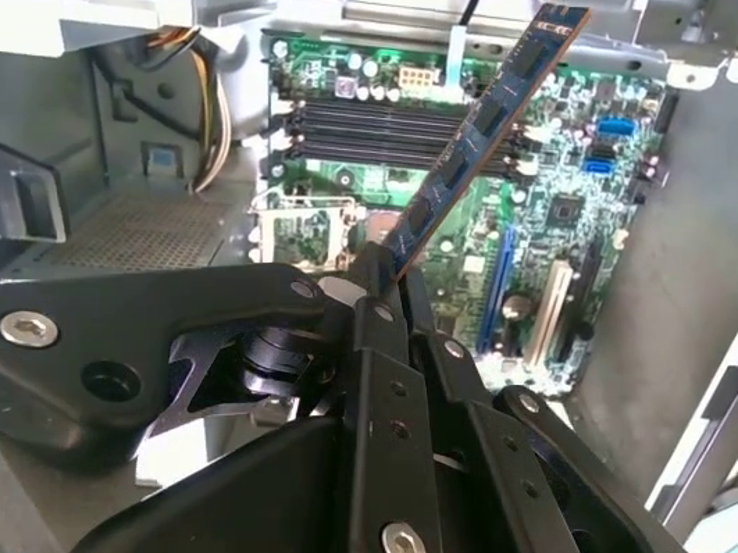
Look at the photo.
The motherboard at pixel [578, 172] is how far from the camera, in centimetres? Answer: 35.5
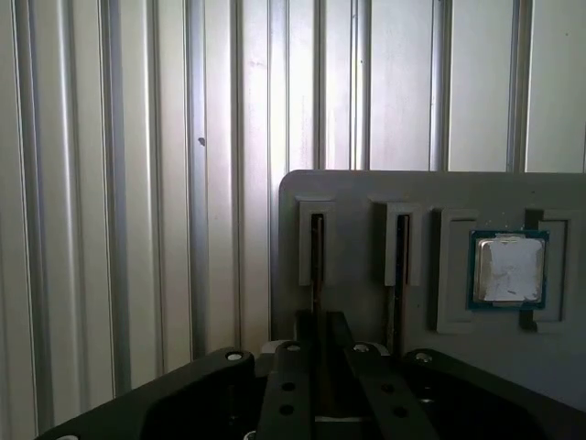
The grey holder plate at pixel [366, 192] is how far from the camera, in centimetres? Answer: 16.8
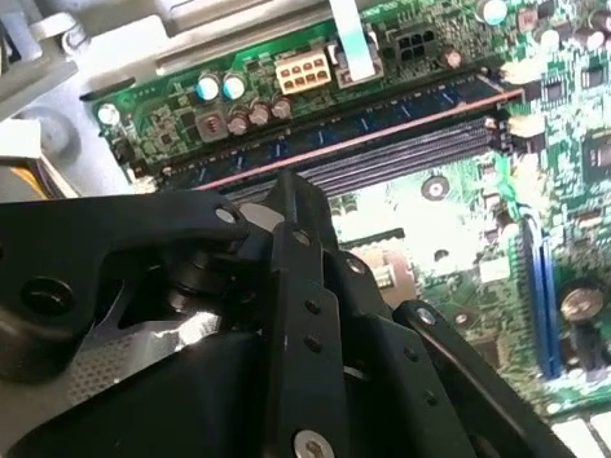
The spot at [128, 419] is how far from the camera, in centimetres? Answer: 6.3
